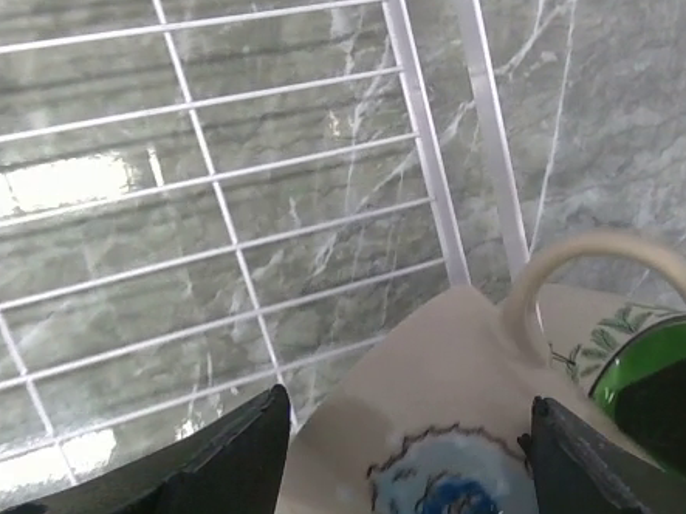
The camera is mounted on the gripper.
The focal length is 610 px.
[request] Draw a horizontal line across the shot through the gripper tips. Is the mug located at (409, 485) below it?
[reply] yes
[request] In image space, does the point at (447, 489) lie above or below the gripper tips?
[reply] below
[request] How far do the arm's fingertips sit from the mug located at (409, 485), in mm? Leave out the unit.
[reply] 19
